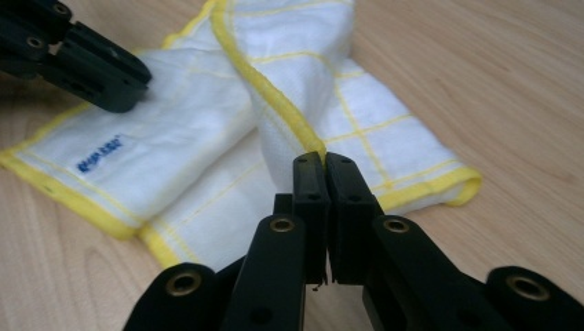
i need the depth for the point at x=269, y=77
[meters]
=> Approximately 0.151 meters.
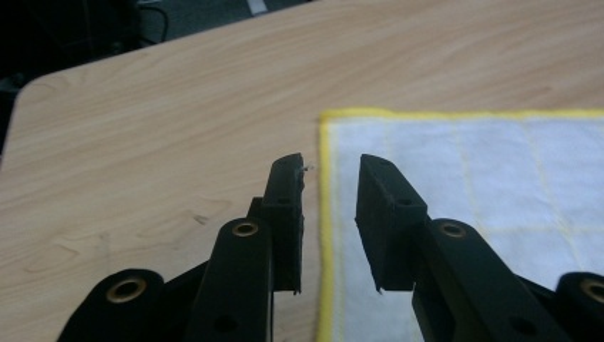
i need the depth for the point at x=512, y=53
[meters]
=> Approximately 0.252 meters.
